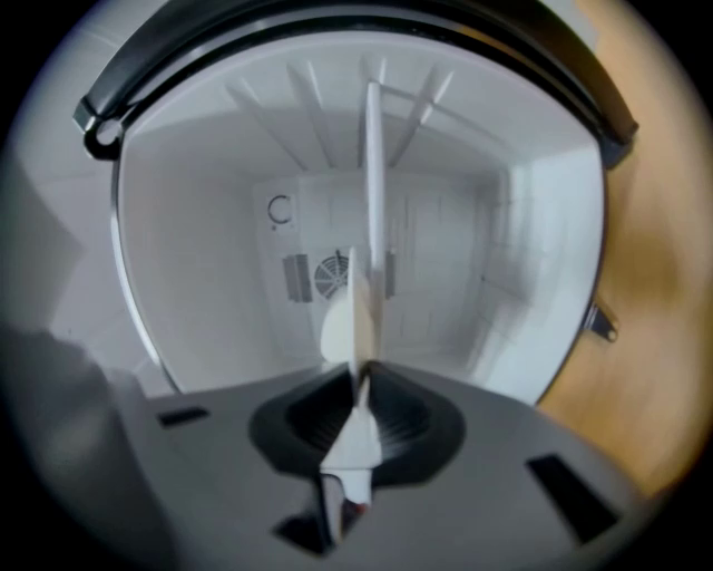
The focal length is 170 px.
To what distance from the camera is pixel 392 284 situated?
0.28 metres

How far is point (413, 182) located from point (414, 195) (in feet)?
0.07

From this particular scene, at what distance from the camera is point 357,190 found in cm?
23.3

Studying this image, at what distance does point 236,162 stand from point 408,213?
24.1 cm

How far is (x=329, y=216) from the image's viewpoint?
24.5 centimetres

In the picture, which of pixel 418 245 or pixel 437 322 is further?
pixel 437 322

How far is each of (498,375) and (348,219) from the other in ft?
1.10

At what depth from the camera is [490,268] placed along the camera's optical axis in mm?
224

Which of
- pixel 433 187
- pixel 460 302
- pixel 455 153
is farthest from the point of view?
pixel 460 302

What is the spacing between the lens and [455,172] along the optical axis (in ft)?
0.66

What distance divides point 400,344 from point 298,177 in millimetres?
352

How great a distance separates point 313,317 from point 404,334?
18.0 centimetres

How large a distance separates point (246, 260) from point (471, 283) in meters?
0.38

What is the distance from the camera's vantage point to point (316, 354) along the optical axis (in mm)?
327

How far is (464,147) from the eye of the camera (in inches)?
5.12

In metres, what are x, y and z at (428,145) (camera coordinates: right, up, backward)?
(0.072, 0.142, -0.138)

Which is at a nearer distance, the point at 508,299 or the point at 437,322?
the point at 508,299

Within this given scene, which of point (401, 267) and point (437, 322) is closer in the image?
point (401, 267)

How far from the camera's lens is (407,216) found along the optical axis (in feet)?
0.81

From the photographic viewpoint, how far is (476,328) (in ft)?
0.85

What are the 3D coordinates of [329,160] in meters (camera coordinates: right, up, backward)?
(-0.036, 0.151, -0.178)

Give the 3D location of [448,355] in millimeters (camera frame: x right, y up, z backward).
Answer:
(187, -150, -309)

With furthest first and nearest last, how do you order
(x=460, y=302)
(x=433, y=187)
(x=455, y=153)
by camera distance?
(x=460, y=302) → (x=433, y=187) → (x=455, y=153)
